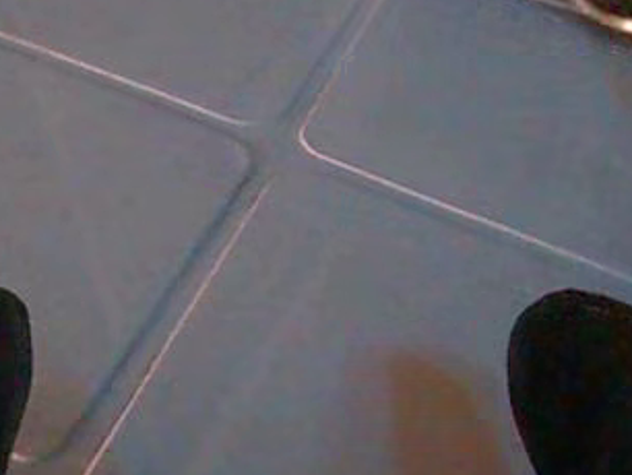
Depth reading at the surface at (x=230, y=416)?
0.119 meters
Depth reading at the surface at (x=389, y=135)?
0.178 meters
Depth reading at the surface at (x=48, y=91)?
0.171 meters
